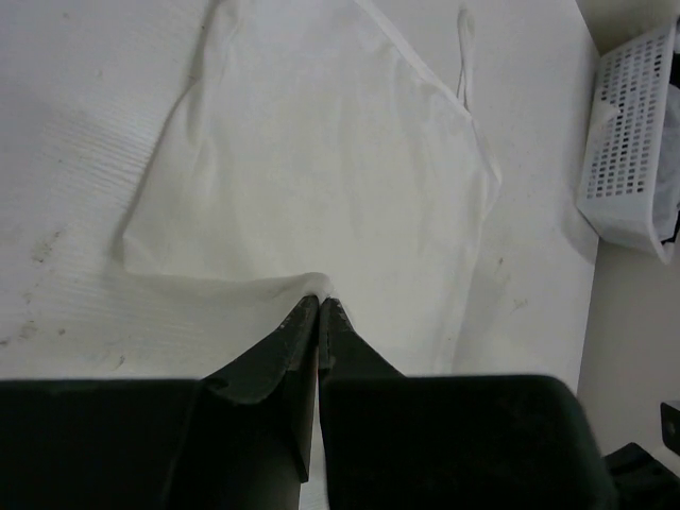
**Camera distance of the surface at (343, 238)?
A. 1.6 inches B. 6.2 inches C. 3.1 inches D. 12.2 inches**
D.

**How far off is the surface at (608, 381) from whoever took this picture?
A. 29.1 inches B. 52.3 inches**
A.

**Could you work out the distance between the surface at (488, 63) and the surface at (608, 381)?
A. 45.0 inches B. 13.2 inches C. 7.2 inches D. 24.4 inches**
D.

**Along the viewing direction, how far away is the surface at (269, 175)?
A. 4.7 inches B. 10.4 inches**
B.

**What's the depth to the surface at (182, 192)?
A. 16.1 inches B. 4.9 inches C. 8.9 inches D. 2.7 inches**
C.

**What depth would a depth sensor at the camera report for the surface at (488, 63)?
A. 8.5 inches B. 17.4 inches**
B.

